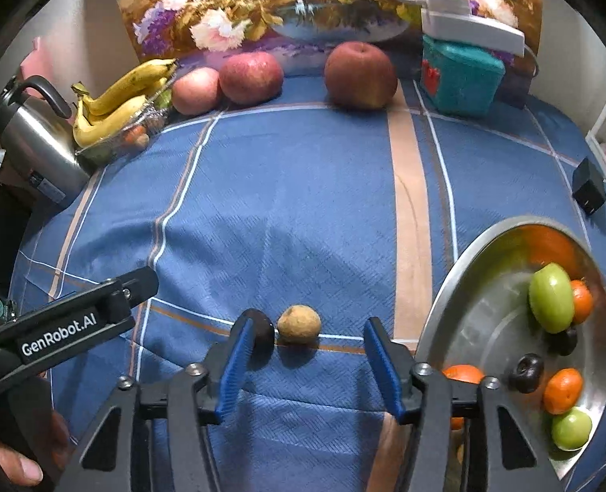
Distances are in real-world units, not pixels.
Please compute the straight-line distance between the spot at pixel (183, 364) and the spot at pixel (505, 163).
34.4 centimetres

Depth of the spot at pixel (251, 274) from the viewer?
17.2 centimetres

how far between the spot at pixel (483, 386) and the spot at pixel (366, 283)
10.1 centimetres

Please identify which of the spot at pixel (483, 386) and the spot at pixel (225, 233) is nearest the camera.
the spot at pixel (483, 386)

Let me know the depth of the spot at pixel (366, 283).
15.3 centimetres

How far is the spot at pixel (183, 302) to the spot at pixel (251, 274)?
6.1 centimetres

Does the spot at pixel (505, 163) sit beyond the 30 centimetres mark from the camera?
nope

